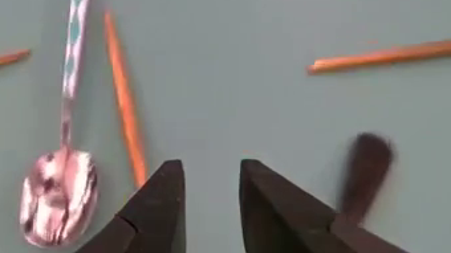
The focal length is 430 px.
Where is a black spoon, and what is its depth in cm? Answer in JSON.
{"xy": [370, 152], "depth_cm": 21.8}
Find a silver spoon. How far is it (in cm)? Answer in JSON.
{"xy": [61, 180], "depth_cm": 20.5}
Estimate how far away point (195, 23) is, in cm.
26.1
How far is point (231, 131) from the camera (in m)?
0.23
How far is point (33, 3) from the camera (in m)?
0.27
